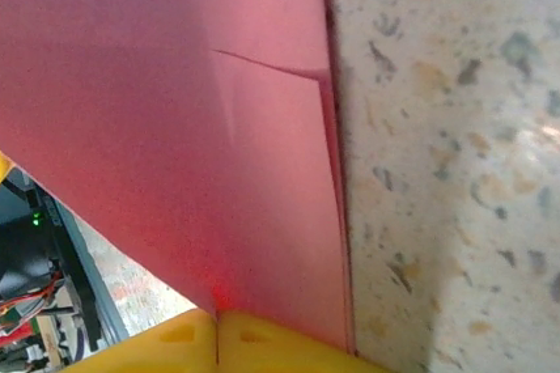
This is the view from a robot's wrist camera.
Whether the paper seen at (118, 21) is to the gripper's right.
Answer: no
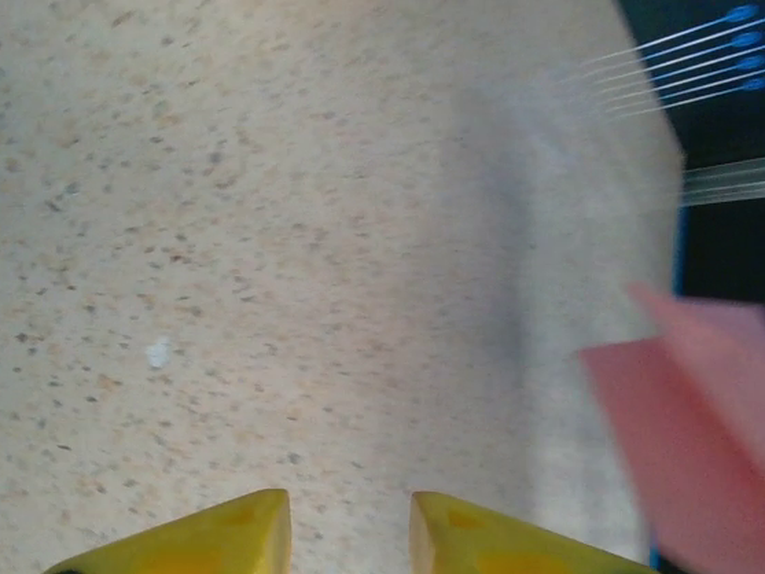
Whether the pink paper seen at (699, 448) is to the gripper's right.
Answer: yes
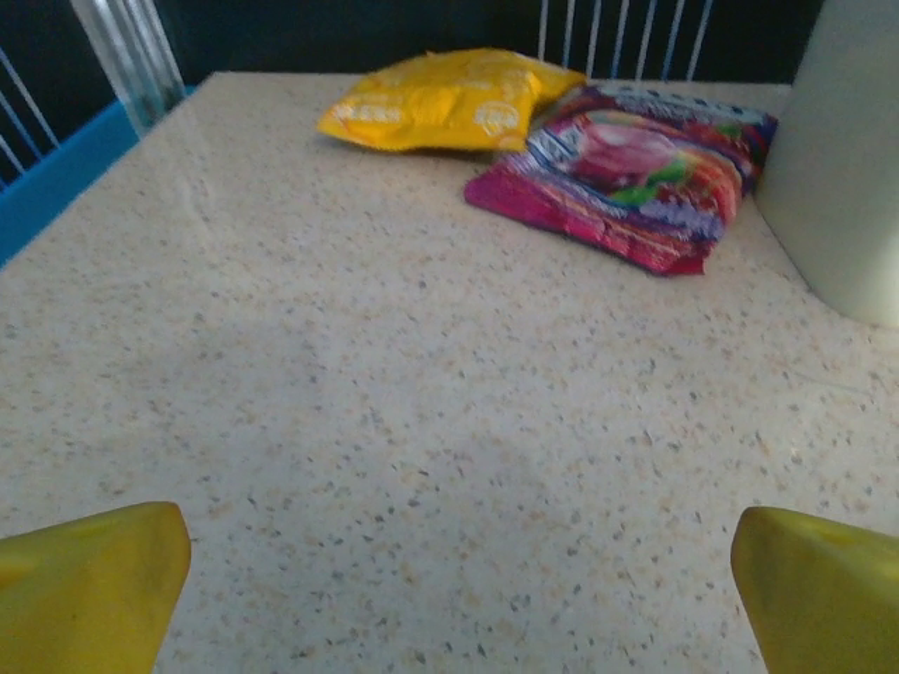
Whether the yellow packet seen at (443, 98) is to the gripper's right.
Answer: no
